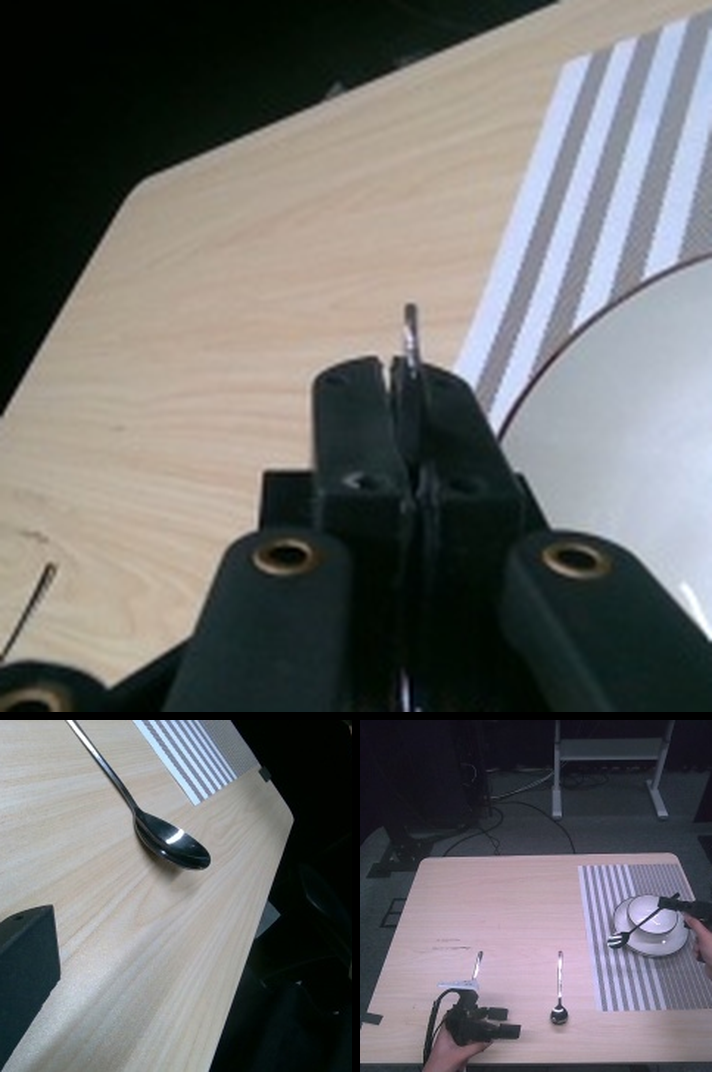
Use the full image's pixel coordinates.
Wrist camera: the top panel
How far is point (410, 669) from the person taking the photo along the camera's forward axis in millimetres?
83

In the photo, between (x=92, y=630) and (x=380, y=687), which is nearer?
(x=380, y=687)

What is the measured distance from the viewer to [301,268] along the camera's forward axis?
46.6 centimetres

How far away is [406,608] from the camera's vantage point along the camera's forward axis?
82mm

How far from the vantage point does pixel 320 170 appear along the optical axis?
51.5 cm

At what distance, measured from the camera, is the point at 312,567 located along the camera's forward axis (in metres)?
0.070

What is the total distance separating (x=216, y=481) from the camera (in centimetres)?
40.8

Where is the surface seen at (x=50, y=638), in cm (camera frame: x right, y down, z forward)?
(-16.7, 15.5, 43.3)

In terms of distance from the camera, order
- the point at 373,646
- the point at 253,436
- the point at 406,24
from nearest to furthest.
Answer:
the point at 373,646, the point at 253,436, the point at 406,24

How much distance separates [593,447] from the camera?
0.201 metres

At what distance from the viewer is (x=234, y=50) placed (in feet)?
4.917

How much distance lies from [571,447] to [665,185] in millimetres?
154

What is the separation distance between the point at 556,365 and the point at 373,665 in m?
0.129

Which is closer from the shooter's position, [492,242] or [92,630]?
[492,242]

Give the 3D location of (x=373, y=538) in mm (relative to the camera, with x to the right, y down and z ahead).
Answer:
(1, 17, 79)

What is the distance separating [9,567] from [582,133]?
42.7 centimetres

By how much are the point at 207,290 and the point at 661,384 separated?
380mm

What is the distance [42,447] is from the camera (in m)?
0.582

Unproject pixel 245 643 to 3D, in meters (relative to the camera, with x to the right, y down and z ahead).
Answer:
(-0.008, 0.021, 0.060)

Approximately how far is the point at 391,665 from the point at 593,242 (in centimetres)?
26.5

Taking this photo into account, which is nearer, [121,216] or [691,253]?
[691,253]

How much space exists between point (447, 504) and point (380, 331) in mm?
305

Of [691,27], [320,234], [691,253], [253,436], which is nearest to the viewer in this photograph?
[691,253]
